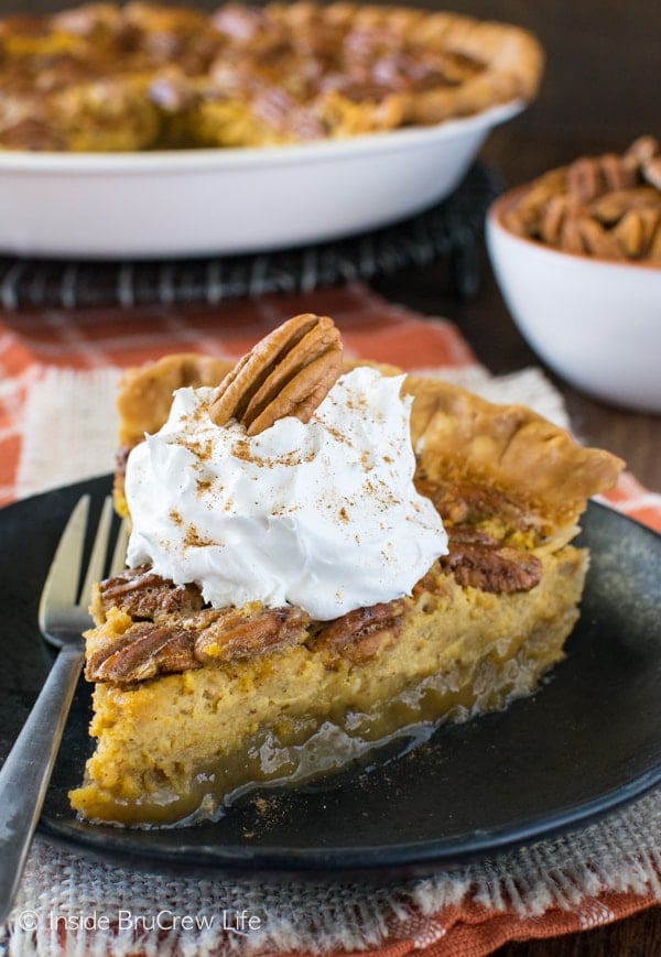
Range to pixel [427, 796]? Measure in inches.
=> 13.6
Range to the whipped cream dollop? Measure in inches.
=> 14.0
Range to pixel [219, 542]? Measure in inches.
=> 14.0
